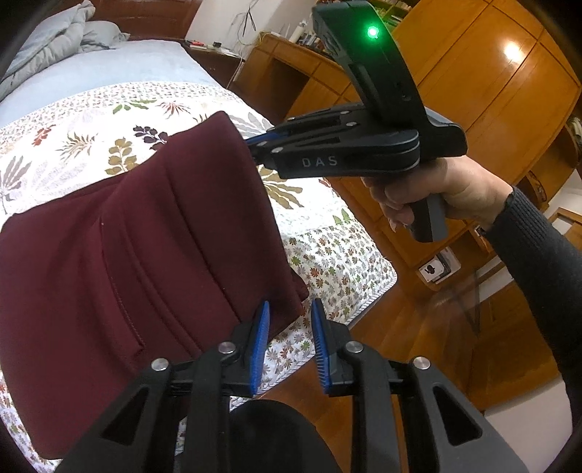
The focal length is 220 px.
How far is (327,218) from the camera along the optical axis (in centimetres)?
39.9

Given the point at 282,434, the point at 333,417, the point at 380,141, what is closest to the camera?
the point at 380,141

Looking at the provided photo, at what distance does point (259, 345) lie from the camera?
0.080 m

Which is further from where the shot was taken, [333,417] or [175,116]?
[333,417]

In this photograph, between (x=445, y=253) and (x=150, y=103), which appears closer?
(x=150, y=103)

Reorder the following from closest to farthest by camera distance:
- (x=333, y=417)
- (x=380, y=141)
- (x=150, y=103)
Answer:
1. (x=380, y=141)
2. (x=150, y=103)
3. (x=333, y=417)

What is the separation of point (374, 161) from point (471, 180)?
0.113 m

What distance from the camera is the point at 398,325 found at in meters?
1.114

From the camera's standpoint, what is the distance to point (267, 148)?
0.488 feet

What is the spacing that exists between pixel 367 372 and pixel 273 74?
2.102m

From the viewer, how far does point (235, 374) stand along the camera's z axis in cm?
6.4

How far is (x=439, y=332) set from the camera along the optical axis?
1.302m

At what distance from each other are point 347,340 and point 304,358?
198 millimetres

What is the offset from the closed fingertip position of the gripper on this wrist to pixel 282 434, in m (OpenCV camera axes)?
(-0.008, 0.133, 0.019)

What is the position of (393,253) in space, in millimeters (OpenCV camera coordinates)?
(656, 36, 1328)

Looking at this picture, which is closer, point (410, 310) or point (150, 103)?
point (150, 103)

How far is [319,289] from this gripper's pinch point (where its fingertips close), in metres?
0.187

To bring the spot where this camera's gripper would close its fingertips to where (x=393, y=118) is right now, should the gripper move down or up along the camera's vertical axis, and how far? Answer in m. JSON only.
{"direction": "up", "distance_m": 0.110}

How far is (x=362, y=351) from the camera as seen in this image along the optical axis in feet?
0.238

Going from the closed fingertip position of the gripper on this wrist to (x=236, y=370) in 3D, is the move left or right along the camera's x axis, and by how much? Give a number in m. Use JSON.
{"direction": "left", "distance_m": 0.018}

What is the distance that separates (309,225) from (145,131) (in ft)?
1.130

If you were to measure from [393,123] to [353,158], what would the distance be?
0.125ft

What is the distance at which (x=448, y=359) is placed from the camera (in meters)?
1.190

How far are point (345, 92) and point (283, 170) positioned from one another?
1.440 meters

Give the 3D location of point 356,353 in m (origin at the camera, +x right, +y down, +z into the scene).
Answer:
(0.024, 0.038, 0.072)

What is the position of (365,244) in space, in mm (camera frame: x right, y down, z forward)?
(146, -7, 424)

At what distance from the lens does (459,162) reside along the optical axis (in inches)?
5.14
